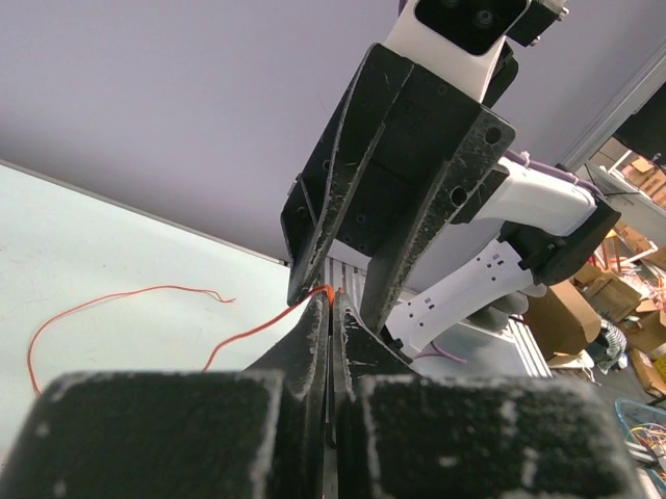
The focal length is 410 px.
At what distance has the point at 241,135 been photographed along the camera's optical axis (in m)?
0.722

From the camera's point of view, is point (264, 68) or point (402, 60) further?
point (264, 68)

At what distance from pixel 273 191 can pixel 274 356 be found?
2.372 feet

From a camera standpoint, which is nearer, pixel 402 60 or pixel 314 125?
pixel 402 60

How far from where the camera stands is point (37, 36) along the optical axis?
621mm

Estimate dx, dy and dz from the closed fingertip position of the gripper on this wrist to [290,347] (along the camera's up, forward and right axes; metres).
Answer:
(-0.004, -0.056, -0.009)

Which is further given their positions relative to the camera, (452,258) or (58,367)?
(452,258)

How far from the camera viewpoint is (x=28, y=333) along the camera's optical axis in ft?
1.601

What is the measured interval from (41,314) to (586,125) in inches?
35.16

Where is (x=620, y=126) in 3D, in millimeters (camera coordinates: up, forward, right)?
(226, 720, 508)

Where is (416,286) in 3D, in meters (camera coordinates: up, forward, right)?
(-0.078, 0.944, 0.186)

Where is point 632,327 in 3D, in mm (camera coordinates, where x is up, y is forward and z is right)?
(-625, 3339, 2453)

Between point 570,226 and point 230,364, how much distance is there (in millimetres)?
478

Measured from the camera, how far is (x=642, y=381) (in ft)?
10.357

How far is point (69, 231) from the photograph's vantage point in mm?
626

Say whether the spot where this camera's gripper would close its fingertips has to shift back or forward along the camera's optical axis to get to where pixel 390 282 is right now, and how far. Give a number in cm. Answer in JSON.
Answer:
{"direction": "forward", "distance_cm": 3.0}

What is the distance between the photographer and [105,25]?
0.613 metres

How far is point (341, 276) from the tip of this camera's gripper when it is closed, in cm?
70.7

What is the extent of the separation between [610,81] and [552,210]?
1.339ft

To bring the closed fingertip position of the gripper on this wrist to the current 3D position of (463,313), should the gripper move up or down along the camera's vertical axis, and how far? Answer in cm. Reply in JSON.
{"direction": "down", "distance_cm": 6.2}

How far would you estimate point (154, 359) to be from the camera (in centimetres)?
53.8

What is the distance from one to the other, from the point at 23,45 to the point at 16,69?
0.146 ft

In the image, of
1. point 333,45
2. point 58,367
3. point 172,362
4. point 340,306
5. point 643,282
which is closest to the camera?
point 340,306

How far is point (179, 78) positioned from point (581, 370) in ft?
4.562

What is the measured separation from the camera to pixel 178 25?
615mm

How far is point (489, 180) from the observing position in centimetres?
32.7

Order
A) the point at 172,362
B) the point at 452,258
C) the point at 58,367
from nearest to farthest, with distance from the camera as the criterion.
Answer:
the point at 58,367 → the point at 172,362 → the point at 452,258
